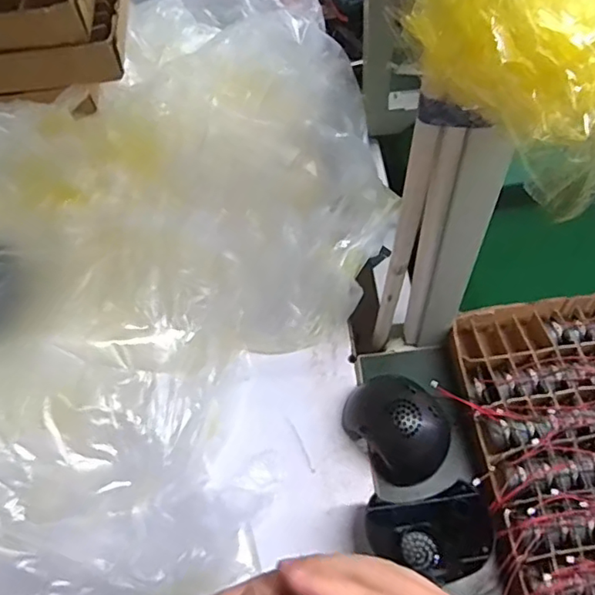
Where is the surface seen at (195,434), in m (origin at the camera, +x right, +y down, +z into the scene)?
(-0.103, 0.139, 0.592)

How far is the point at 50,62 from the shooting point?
0.682 m

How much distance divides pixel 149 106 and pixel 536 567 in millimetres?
721

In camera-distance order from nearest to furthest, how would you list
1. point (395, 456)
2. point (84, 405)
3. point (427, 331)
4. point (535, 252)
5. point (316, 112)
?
point (84, 405) → point (395, 456) → point (427, 331) → point (316, 112) → point (535, 252)

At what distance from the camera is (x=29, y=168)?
0.728 meters

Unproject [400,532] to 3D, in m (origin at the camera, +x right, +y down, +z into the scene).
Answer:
(0.116, 0.262, 0.638)

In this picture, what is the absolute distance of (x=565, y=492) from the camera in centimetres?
60.4

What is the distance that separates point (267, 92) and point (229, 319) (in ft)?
1.179

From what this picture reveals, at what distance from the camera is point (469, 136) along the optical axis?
411mm

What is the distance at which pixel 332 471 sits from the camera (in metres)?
0.675

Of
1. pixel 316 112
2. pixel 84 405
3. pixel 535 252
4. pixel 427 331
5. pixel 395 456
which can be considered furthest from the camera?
pixel 535 252

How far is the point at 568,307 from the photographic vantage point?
71.5 cm

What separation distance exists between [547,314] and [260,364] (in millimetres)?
378

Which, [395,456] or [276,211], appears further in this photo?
[276,211]

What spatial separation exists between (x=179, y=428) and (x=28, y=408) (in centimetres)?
13.7

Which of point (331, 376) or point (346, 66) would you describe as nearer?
point (331, 376)

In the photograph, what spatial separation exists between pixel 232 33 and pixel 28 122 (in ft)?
1.047

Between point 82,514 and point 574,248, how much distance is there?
100.3cm

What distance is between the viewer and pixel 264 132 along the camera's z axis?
2.592ft

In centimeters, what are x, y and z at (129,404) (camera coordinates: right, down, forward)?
(-16.0, 10.1, 55.7)

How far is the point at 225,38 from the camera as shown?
82.2cm

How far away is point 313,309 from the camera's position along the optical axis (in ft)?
2.341

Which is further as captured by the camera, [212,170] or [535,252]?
[535,252]
